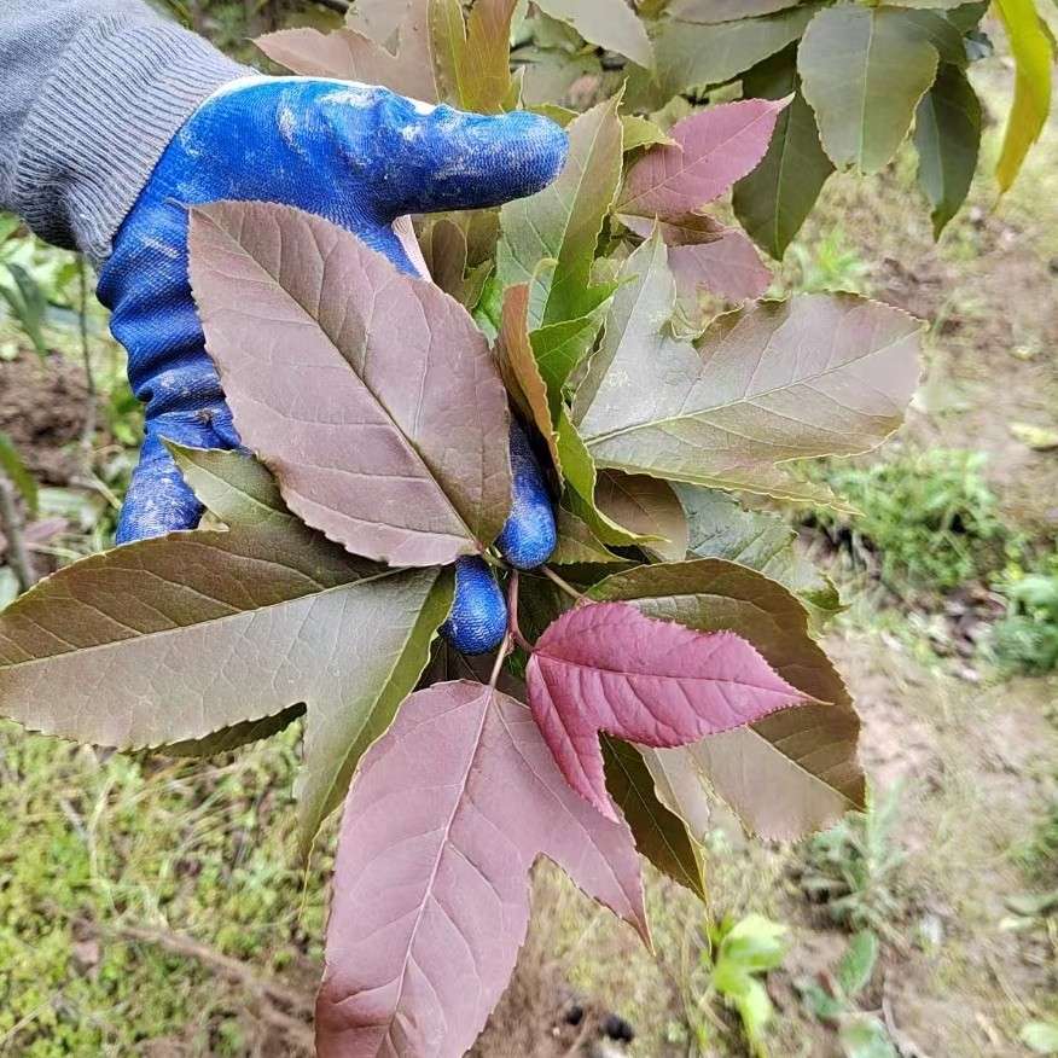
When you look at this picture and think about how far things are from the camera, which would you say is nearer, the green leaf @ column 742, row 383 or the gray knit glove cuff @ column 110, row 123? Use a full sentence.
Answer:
Comparing the green leaf @ column 742, row 383 and the gray knit glove cuff @ column 110, row 123, the smaller distance from the camera belongs to the green leaf.
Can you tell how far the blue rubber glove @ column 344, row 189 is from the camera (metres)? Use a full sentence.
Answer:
The blue rubber glove @ column 344, row 189 is at a depth of 0.509 metres.
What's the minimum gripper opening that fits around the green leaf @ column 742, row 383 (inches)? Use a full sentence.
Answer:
The estimated width of the green leaf @ column 742, row 383 is 3.5 inches.
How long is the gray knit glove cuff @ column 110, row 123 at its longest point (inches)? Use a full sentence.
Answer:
From one end to the other, the gray knit glove cuff @ column 110, row 123 is roughly 4.0 inches.
